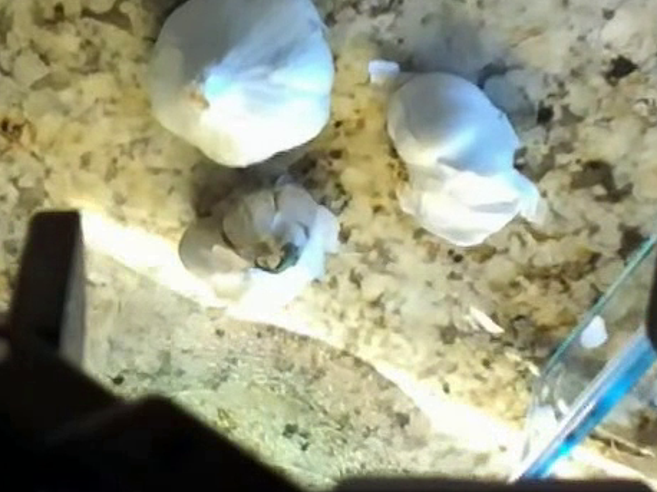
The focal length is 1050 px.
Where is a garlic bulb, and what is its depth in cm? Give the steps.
Pixel: (244, 72)
Endpoints: (148, 76), (333, 76)
Span in pixels = 333 - 148 = 185 px
True span ~ 6.0 cm
Depth = focal length * true span / span in pixels = 1050 * 6.0 / 185 = 34.1 cm
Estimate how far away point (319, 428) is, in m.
0.443
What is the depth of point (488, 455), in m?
0.442
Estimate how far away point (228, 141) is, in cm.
34.1
